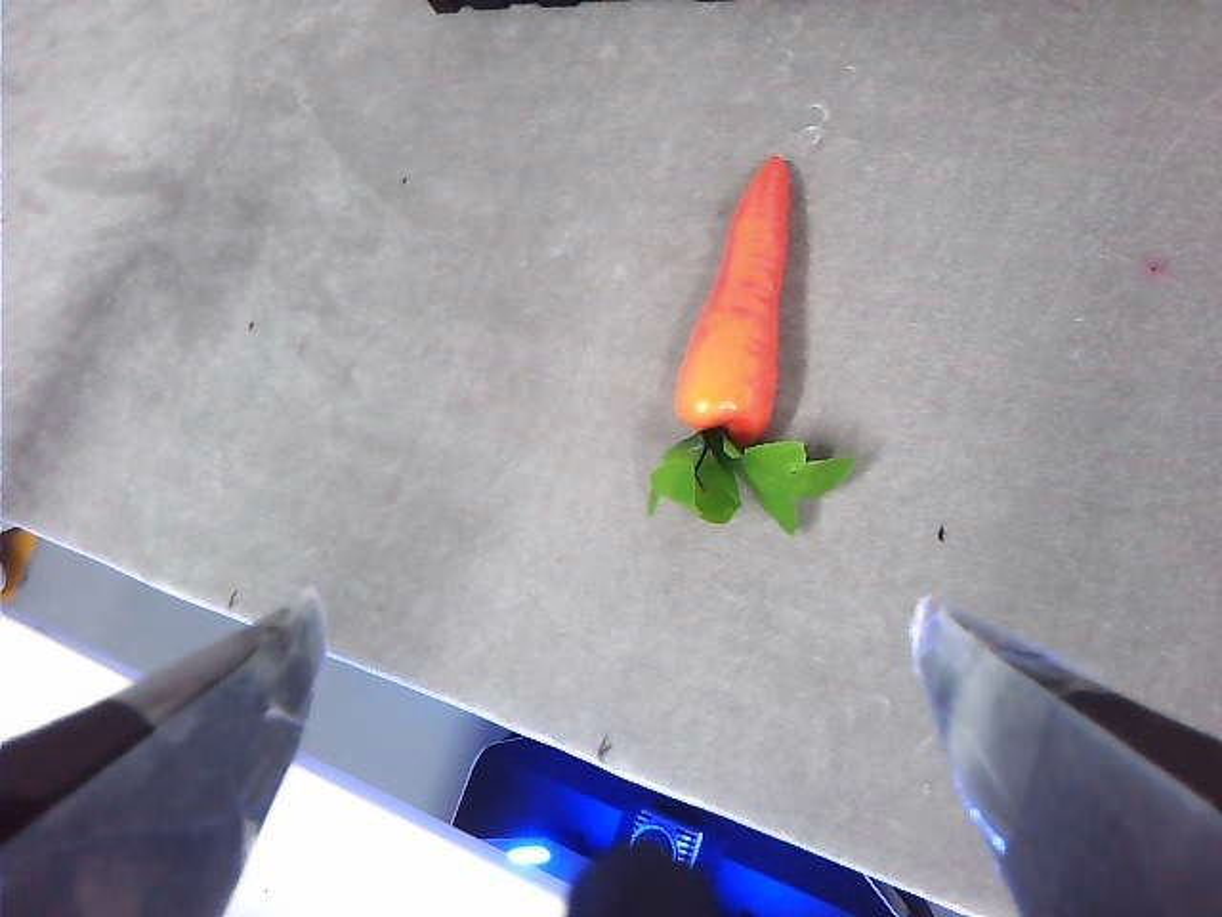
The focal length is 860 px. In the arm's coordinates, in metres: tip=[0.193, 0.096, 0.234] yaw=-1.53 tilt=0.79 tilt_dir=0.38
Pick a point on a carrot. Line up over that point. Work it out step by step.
Carrot: pixel (728, 373)
Spot straight below the gripper: (805, 723)
Offset right in the picture ≈ -0.017 m
Offset up in the picture ≈ 0.133 m
Picture right, in the arm's axes = (cos(yaw), sin(yaw)) = (cos(-1.53), sin(-1.53)) = (0.041, -0.999)
Picture up, in the arm's axes = (-sin(yaw), cos(yaw)) = (0.999, 0.041)
Move = offset right × picture right + offset up × picture up = -0.017 × (0.041, -0.999) + 0.133 × (0.999, 0.041) = (0.132, 0.022) m
Target = tip + move = (0.193, 0.096) + (0.132, 0.022) = (0.325, 0.118) m
Distance to move = √(0.132² + 0.022²) = 0.134 m
Already lined up (within 0.02 m)? 0.134 ≥ 0.02, so no
